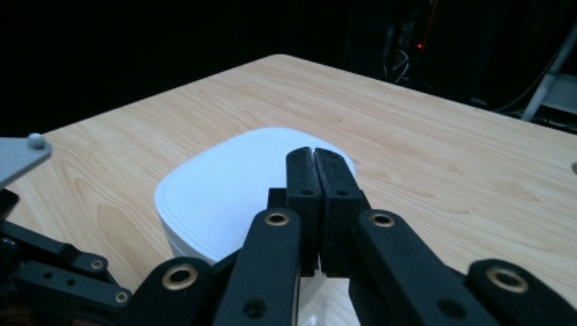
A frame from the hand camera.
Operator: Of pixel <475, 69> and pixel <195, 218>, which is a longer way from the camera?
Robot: pixel <475, 69>
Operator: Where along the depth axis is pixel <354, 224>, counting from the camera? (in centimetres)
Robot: 7.5
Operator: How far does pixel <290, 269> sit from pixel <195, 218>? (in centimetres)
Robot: 9.8
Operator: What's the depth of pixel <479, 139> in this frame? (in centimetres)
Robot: 37.6
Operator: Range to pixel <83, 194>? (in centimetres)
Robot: 29.7
